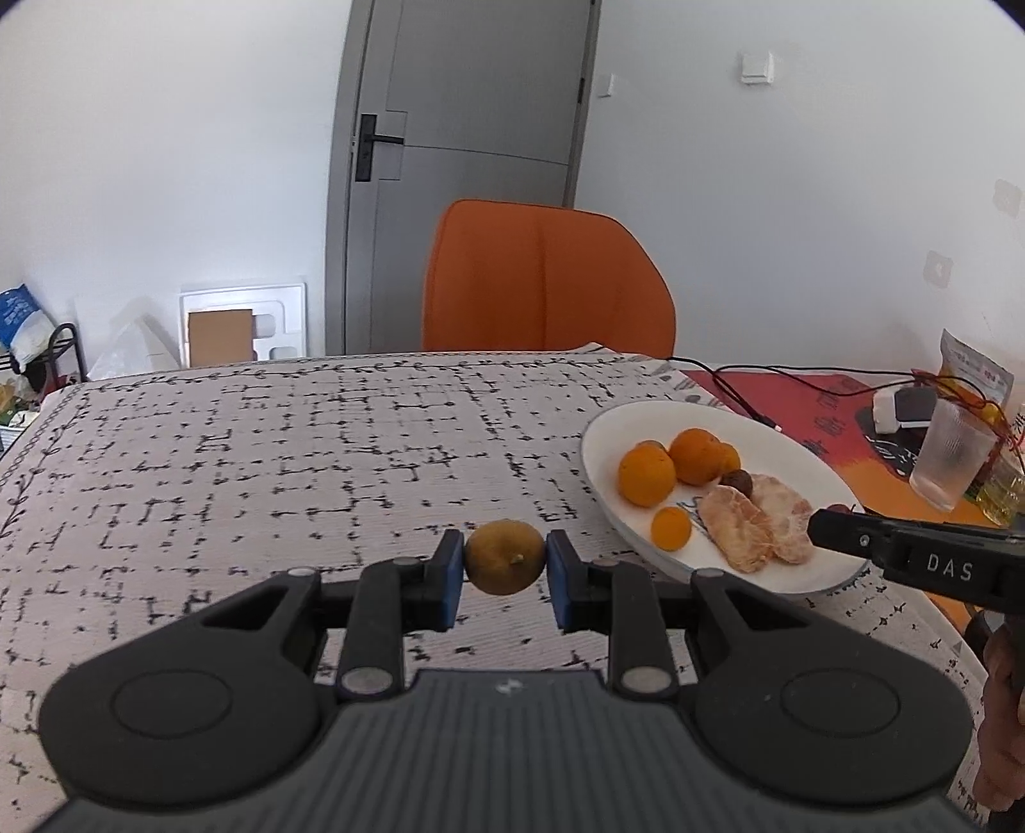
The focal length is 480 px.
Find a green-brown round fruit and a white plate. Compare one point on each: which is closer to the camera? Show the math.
Green-brown round fruit: pixel (503, 556), depth ≈ 13.0 cm
White plate: pixel (614, 432), depth ≈ 32.4 cm
Compare the depths: 13.0 < 32.4
Closer: green-brown round fruit
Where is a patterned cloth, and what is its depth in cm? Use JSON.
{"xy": [151, 498], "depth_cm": 23.6}
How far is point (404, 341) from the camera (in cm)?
170.3
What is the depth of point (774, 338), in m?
0.925
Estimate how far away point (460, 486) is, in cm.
29.6
